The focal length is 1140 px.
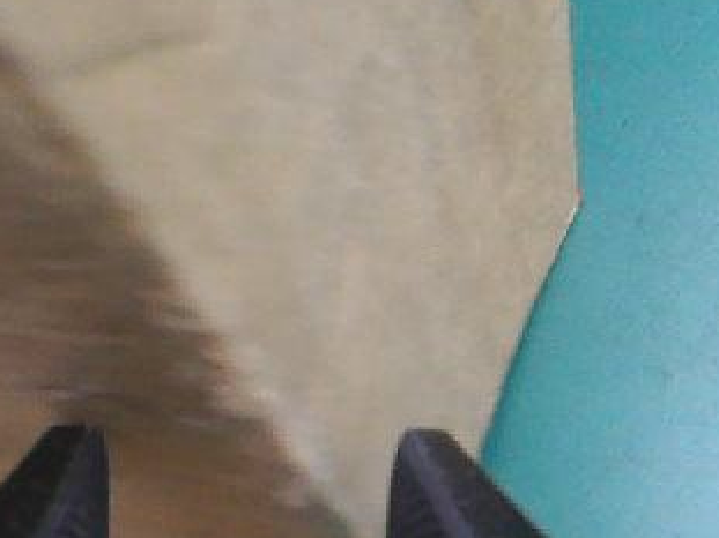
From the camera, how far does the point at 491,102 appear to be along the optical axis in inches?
6.94

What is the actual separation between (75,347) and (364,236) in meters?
0.04

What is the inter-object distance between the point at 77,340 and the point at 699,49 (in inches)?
7.39

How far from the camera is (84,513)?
10.4cm

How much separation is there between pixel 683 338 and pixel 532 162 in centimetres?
5.0

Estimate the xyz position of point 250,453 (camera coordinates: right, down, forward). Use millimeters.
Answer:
(-12, 20, 126)

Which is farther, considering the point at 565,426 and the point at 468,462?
the point at 565,426

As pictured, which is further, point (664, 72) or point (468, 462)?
point (664, 72)

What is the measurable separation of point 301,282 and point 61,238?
0.116 feet

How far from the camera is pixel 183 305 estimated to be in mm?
99

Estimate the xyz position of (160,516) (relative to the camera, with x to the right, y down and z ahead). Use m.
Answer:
(-0.026, 0.033, 0.152)

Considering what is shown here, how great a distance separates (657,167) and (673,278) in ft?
0.08

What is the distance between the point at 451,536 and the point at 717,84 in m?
0.18

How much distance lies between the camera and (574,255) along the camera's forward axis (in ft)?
0.80

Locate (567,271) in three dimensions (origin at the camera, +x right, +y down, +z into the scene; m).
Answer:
(0.043, 0.000, 0.244)

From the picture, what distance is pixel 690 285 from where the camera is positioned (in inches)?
9.31

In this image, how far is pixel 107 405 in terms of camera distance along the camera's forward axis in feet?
0.39

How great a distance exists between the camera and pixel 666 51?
0.26 m

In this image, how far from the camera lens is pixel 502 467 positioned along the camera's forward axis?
0.758 feet

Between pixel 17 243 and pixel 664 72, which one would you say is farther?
pixel 664 72

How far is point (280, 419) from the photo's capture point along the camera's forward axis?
0.394 ft
